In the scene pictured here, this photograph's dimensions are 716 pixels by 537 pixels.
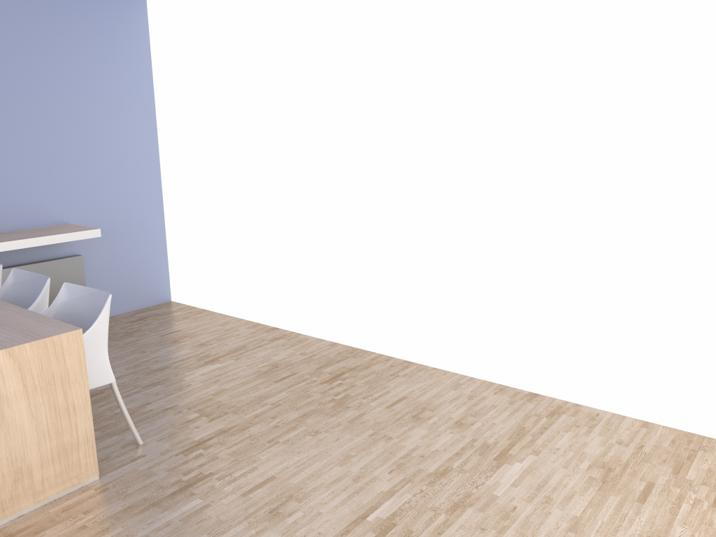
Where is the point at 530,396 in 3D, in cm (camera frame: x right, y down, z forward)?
(101, 75, 363)

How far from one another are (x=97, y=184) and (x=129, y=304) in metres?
1.08

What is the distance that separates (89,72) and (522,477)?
4.38 metres

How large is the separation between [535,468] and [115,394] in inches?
79.9

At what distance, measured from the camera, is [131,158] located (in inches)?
209

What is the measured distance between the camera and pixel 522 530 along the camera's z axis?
7.95 feet

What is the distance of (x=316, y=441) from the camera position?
3139 mm

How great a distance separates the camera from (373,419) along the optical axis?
3.37 metres

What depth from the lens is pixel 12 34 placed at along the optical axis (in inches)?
176

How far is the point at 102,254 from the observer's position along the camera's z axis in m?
5.22

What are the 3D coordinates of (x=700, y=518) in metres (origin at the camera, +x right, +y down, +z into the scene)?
(1.37, 1.00, 2.48)

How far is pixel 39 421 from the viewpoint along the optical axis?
2575 mm

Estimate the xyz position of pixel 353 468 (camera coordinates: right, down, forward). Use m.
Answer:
(-0.02, 0.93, 2.89)

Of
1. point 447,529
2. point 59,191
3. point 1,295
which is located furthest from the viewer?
point 59,191

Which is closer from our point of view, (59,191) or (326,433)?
(326,433)

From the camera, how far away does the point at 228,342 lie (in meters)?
4.65

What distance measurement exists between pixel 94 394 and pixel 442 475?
2190mm

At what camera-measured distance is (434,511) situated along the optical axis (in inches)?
100

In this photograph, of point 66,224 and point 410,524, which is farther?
point 66,224

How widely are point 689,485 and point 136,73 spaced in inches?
194

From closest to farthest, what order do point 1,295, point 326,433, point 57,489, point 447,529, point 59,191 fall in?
point 447,529 → point 57,489 → point 326,433 → point 1,295 → point 59,191

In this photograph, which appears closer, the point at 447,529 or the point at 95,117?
the point at 447,529

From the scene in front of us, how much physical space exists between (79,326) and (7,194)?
1989mm
